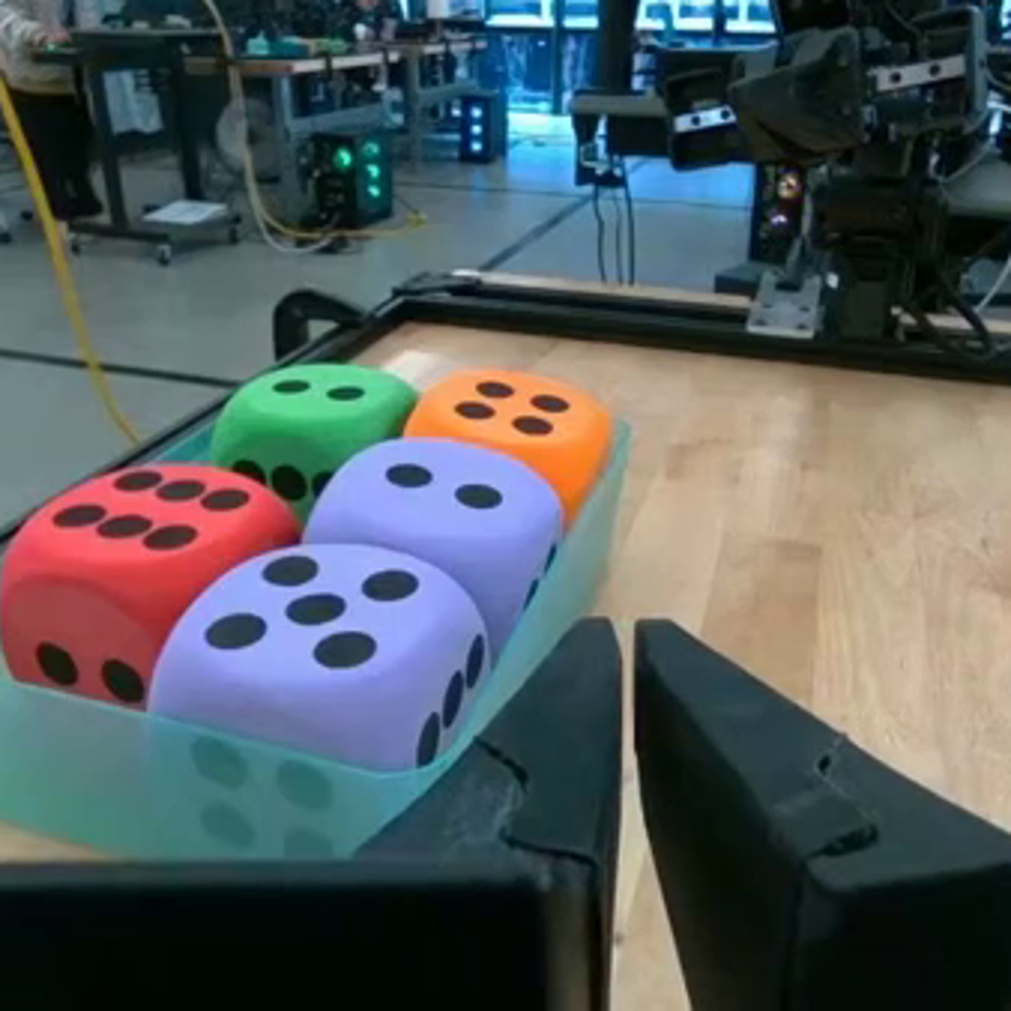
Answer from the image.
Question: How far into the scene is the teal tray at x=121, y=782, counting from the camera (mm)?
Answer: 276 mm from the camera.

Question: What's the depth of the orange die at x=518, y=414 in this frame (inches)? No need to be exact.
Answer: Estimated at 16 in.

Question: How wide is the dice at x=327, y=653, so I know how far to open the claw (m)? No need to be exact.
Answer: About 0.09 m, judging by the image.

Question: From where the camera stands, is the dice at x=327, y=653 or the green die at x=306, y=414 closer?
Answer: the dice

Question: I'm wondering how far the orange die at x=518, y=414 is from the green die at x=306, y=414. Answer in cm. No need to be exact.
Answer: They're about 9 cm apart.

